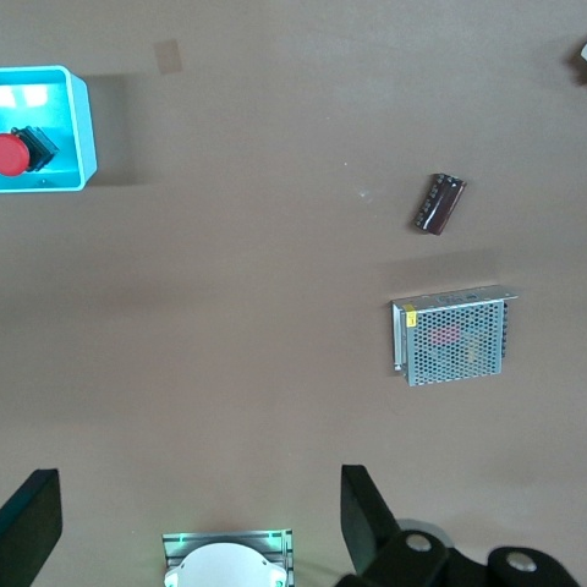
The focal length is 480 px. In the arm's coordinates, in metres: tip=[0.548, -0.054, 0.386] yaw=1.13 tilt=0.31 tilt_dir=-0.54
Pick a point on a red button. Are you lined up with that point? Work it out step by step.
Red button: pixel (5, 152)
Spot straight below the gripper: (233, 218)
Offset right in the image ≈ -0.203 m
Offset up in the image ≈ 0.082 m
Image right, in the arm's axes = (cos(yaw), sin(yaw)) = (cos(1.13), sin(1.13)) = (0.427, 0.904)
Image up, in the arm's axes = (-sin(yaw), cos(yaw)) = (-0.904, 0.427)
Move = offset right × image right + offset up × image up = -0.203 × (0.427, 0.904) + 0.082 × (-0.904, 0.427) = (-0.161, -0.148) m
Target = tip + move = (0.548, -0.054) + (-0.161, -0.148) = (0.387, -0.202) m
Length of the move = √((-0.161)² + (-0.148)²) = 0.219 m
Lined up (within 0.02 m)? 0.219 ≥ 0.02, so no
